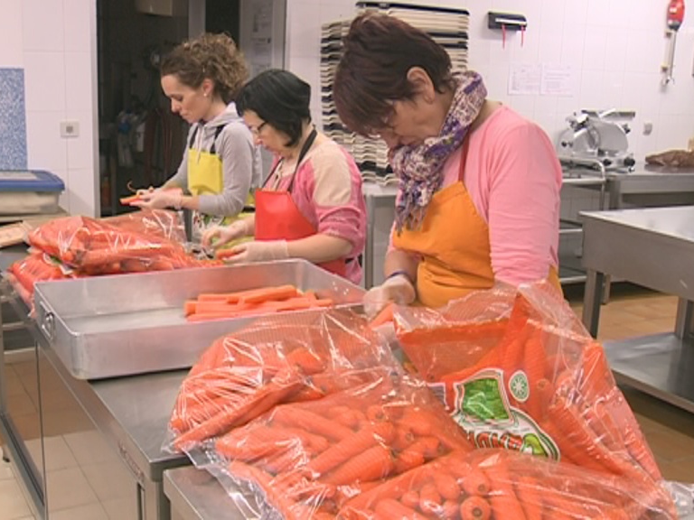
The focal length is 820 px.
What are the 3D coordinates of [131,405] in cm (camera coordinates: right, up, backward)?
(-40, -27, -154)

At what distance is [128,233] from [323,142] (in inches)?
25.2

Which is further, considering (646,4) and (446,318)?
(646,4)

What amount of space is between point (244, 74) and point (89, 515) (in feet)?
5.90

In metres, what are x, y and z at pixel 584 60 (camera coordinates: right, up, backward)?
(1.69, 1.42, -5.83)

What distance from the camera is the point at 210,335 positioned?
1.74 m

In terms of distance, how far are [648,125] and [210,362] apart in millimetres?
5619

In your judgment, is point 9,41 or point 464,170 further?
point 9,41

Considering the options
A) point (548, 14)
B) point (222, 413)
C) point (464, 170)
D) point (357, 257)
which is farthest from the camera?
point (548, 14)

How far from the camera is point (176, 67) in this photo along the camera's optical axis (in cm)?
296

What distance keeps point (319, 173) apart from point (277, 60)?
264cm

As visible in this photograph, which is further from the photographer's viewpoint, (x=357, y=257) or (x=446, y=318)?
(x=357, y=257)

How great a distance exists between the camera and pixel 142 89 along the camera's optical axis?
656cm

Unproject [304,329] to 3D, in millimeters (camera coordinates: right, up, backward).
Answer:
(-74, -123, -1460)

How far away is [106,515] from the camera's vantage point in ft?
5.54

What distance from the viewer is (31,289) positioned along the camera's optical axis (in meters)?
2.15

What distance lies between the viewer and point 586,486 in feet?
3.17

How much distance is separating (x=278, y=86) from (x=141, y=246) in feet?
2.08

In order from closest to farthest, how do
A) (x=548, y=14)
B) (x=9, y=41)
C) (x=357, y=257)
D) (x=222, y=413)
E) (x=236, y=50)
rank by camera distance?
(x=222, y=413) < (x=357, y=257) < (x=236, y=50) < (x=9, y=41) < (x=548, y=14)

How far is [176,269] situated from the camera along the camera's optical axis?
211 cm

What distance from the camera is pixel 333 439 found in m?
1.10

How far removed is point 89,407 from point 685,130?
5.89m

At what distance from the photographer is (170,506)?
1322 mm
